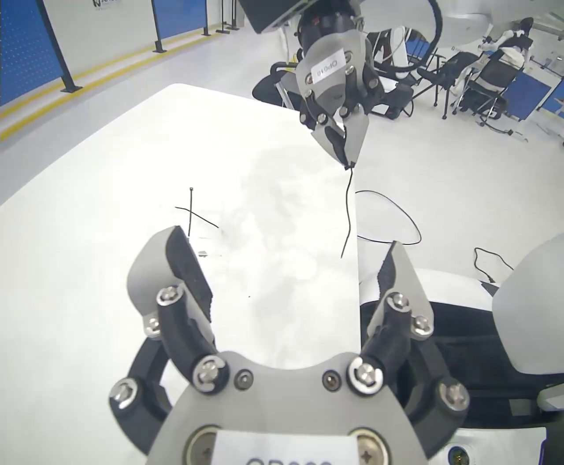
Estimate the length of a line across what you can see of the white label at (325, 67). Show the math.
Real span: about 3.4 cm
Endpoints: (312, 76), (344, 56)
Span in pixels = sqrt((344 - 312)^2 + (76 - 56)^2) = 38 px
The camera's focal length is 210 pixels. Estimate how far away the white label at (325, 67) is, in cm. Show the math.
Depth = focal length * real span / span in pixels = 210 * 3.4 / 38 = 18.8 cm
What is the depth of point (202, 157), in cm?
44.6
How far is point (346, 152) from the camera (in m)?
0.201
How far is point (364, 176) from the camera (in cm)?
155.8
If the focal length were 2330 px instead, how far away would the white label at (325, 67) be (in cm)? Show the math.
Depth = focal length * real span / span in pixels = 2330 * 3.4 / 38 = 208.5 cm
